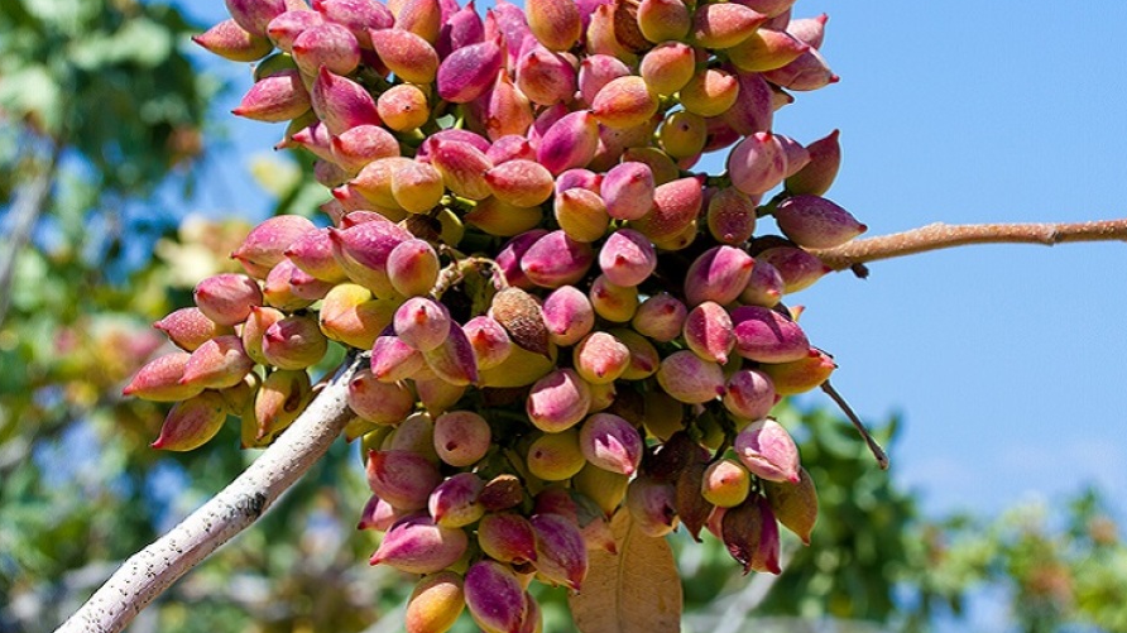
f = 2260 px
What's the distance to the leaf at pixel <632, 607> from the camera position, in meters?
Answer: 0.584
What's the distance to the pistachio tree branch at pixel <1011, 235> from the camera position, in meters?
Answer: 0.584
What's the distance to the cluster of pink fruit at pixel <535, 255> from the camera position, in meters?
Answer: 0.539
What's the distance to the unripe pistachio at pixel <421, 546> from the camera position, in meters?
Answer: 0.530
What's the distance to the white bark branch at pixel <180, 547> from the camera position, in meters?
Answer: 0.493
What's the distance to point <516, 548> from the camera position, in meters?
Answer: 0.526
